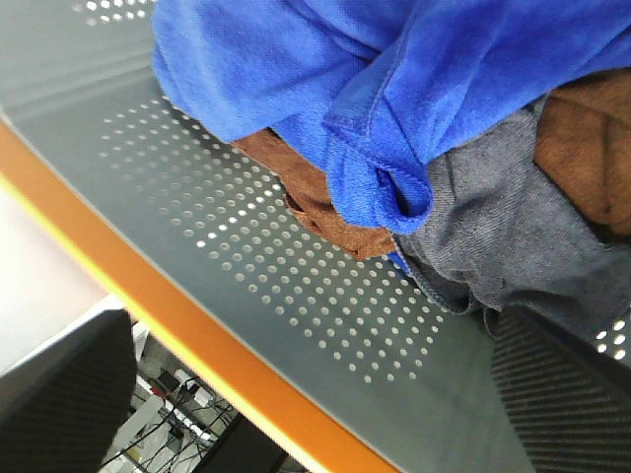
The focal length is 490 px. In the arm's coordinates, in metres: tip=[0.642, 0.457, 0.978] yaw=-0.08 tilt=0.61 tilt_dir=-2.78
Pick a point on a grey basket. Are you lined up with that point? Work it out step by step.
Grey basket: pixel (295, 295)
Where the gripper would land if it went straight down: (496, 112)
Offset right in the image ≈ -0.076 m
Offset up in the image ≈ -0.111 m
Image right, in the arm's axes = (cos(yaw), sin(yaw)) = (cos(-0.08), sin(-0.08)) = (0.997, -0.080)
Image up, in the arm's axes = (-sin(yaw), cos(yaw)) = (0.080, 0.997)
Move = offset right × image right + offset up × image up = -0.076 × (0.997, -0.080) + (-0.111) × (0.080, 0.997) = (-0.085, -0.105) m
New position = tip + move = (0.642, 0.457) + (-0.085, -0.105) = (0.557, 0.352) m
Length of the move = √((-0.085)² + (-0.105)²) = 0.135 m
Lined up (within 0.02 m)? 0.135 ≥ 0.02, so no
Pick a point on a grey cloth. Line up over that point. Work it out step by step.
Grey cloth: pixel (492, 237)
Where the gripper would land if it went straight down: (496, 112)
Offset right in the image ≈ 0.016 m
Offset up in the image ≈ -0.066 m
Image right, in the arm's axes = (cos(yaw), sin(yaw)) = (cos(-0.08), sin(-0.08)) = (0.997, -0.080)
Image up, in the arm's axes = (-sin(yaw), cos(yaw)) = (0.080, 0.997)
Move = offset right × image right + offset up × image up = 0.016 × (0.997, -0.080) + (-0.066) × (0.080, 0.997) = (0.011, -0.067) m
New position = tip + move = (0.642, 0.457) + (0.011, -0.067) = (0.653, 0.390) m
Length of the move = √(0.011² + (-0.067)²) = 0.068 m
Lined up already (within 0.02 m)? 0.068 ≥ 0.02, so no
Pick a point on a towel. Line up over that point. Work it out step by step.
Towel: pixel (394, 68)
Where the gripper would land if it went straight down: (496, 112)
Offset right in the image ≈ -0.041 m
Offset up in the image ≈ 0.025 m
Image right, in the arm's axes = (cos(yaw), sin(yaw)) = (cos(-0.08), sin(-0.08)) = (0.997, -0.080)
Image up, in the arm's axes = (-sin(yaw), cos(yaw)) = (0.080, 0.997)
Move = offset right × image right + offset up × image up = -0.041 × (0.997, -0.080) + 0.025 × (0.080, 0.997) = (-0.039, 0.028) m
New position = tip + move = (0.642, 0.457) + (-0.039, 0.028) = (0.603, 0.485) m
Length of the move = √((-0.039)² + 0.028²) = 0.048 m
Lined up already (within 0.02 m)? 0.048 ≥ 0.02, so no
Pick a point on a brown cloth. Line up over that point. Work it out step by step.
Brown cloth: pixel (315, 197)
Where the gripper would land if it went straight down: (496, 112)
Offset right in the image ≈ -0.102 m
Offset up in the image ≈ -0.085 m
Image right, in the arm's axes = (cos(yaw), sin(yaw)) = (cos(-0.08), sin(-0.08)) = (0.997, -0.080)
Image up, in the arm's axes = (-sin(yaw), cos(yaw)) = (0.080, 0.997)
Move = offset right × image right + offset up × image up = -0.102 × (0.997, -0.080) + (-0.085) × (0.080, 0.997) = (-0.108, -0.077) m
New position = tip + move = (0.642, 0.457) + (-0.108, -0.077) = (0.534, 0.380) m
Length of the move = √((-0.108)² + (-0.077)²) = 0.133 m
Lined up already (within 0.02 m)? 0.133 ≥ 0.02, so no
